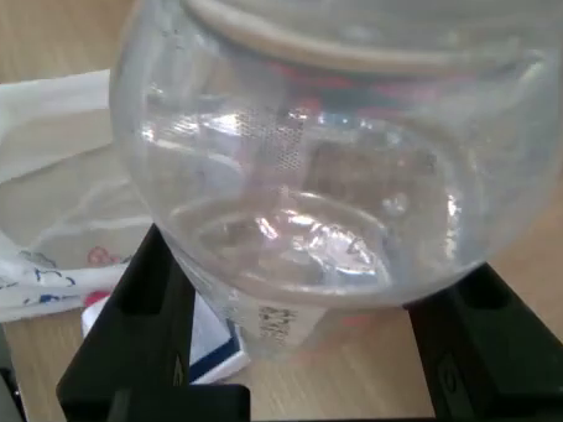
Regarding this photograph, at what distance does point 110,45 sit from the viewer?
0.565 meters

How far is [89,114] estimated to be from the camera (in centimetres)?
40.3

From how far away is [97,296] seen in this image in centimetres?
32.4

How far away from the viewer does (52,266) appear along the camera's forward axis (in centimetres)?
34.9
